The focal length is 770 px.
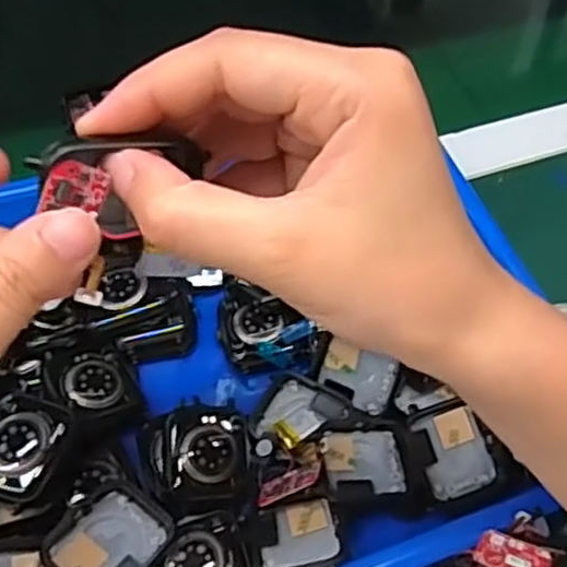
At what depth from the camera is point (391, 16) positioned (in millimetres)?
2005

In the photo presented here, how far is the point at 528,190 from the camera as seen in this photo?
0.464m

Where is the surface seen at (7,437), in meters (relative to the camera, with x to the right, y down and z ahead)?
(-0.109, 0.061, 0.317)

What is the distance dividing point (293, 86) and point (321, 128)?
1.2 cm

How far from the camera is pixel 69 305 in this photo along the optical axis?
356mm

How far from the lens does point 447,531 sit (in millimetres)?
307

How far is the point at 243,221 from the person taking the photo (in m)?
0.191

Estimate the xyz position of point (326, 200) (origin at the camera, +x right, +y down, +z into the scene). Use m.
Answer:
(0.011, -0.021, 0.194)

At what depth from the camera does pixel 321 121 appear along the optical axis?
19.3cm

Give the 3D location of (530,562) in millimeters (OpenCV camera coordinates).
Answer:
(99, 111, 299)

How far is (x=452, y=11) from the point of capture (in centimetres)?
185.0

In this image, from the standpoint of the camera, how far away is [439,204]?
20.0cm

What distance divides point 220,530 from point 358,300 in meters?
0.151

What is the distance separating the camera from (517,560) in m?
0.300
